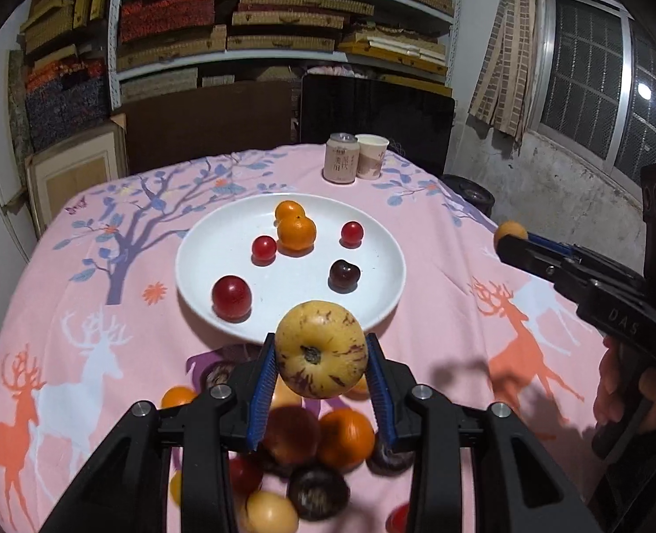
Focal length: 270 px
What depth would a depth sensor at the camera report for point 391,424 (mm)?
68 millimetres
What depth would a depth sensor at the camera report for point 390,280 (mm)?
291 millimetres
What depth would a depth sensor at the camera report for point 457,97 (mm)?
1395 millimetres
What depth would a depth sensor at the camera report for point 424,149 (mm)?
1512 millimetres
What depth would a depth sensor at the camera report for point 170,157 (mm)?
1053 millimetres
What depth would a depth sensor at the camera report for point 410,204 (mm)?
472 millimetres
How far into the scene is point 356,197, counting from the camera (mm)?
480 millimetres
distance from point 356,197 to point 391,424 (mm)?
448 millimetres
